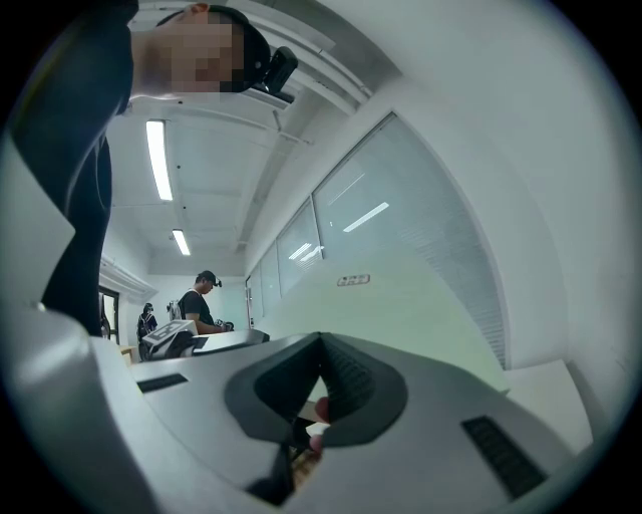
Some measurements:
[INFO] the spot at <228, 191> camera depth (m): 2.5
[INFO] camera distance the spot at <256, 179> minus the spot at <404, 141> (m): 1.5
[INFO] the spot at <272, 197> depth (from camera) (m): 2.7
[INFO] range to the spot at <255, 198> (m): 2.9
[INFO] the spot at <260, 124> distance from viewpoint (m): 1.3
